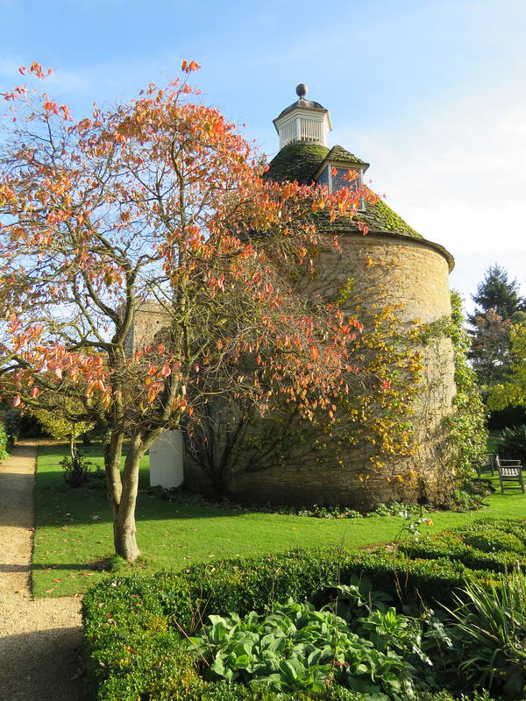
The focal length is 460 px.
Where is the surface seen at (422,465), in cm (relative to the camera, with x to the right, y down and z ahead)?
(379, 275, 1094)

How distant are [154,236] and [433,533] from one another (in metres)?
6.97

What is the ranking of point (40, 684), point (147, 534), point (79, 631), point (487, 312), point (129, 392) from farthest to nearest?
point (487, 312), point (147, 534), point (129, 392), point (79, 631), point (40, 684)

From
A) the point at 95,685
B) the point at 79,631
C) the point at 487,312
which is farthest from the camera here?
the point at 487,312

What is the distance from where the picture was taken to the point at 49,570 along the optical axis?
7141mm

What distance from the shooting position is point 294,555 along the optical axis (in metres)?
5.65

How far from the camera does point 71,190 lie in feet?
21.2

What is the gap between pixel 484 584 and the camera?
462 centimetres

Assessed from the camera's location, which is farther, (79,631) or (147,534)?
(147,534)

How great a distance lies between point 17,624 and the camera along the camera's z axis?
550 cm

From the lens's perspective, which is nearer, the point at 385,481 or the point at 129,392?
the point at 129,392

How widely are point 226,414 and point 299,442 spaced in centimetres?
210

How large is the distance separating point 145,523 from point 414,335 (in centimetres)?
755

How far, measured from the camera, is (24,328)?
5.62 metres

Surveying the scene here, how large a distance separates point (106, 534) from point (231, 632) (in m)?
5.71

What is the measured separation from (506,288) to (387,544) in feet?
129

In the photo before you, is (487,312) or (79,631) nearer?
(79,631)

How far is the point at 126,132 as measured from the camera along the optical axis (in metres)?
6.64

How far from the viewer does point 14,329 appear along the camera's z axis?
4875 millimetres

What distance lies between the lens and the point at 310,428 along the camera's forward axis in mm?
10750

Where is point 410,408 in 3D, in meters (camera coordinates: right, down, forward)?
(3.49, 1.38, 10.85)

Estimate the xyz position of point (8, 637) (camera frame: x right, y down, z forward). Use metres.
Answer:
(-2.89, 3.26, 5.21)

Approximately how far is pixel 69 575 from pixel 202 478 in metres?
5.63
